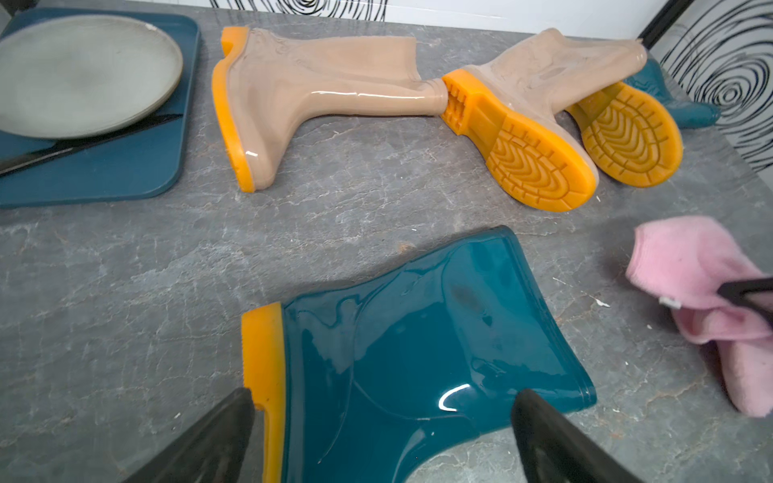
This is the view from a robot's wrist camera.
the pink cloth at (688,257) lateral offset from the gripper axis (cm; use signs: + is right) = 30.8
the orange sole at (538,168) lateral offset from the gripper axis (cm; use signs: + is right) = 17.5
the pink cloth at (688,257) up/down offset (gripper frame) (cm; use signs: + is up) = -4.6
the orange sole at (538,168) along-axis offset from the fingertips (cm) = 24.7
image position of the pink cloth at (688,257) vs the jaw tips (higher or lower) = higher
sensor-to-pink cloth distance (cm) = 27.2
